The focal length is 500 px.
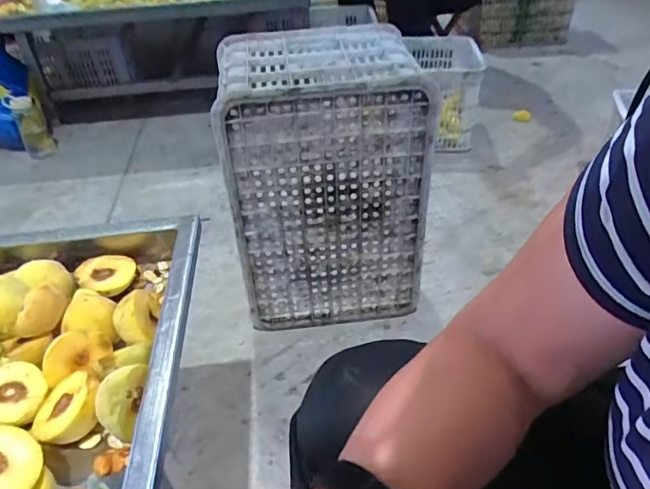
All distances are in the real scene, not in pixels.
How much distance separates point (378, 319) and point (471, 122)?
88.4 cm

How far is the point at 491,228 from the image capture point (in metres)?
1.311

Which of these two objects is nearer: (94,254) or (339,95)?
(94,254)

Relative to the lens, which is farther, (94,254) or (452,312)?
(452,312)

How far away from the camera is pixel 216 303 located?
1136 millimetres

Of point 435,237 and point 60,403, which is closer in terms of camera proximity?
point 60,403

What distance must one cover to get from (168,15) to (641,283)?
6.475 ft

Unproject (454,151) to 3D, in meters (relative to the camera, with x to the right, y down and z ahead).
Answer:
(0.426, -0.305, 1.644)

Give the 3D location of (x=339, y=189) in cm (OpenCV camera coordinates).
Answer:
(2.4, -9.3, 84.3)

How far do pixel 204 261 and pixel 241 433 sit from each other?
19.77 inches

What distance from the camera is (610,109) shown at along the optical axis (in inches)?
70.29

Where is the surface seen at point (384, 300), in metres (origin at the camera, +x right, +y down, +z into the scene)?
(0.124, 0.116, 1.035)

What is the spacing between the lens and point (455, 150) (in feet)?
5.409

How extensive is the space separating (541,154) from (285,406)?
3.929 ft

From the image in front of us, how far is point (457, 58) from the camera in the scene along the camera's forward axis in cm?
176.7

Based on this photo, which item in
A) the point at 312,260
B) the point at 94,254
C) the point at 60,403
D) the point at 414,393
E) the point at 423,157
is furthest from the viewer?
the point at 312,260

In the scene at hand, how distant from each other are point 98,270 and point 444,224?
93.9 centimetres

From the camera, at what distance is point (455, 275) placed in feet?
3.812

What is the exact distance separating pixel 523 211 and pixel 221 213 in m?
0.852

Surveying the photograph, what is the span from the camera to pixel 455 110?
1.580m

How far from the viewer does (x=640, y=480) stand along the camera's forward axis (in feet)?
0.802

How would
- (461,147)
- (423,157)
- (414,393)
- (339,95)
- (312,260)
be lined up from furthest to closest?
(461,147) > (312,260) > (423,157) > (339,95) > (414,393)

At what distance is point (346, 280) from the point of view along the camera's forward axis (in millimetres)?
987
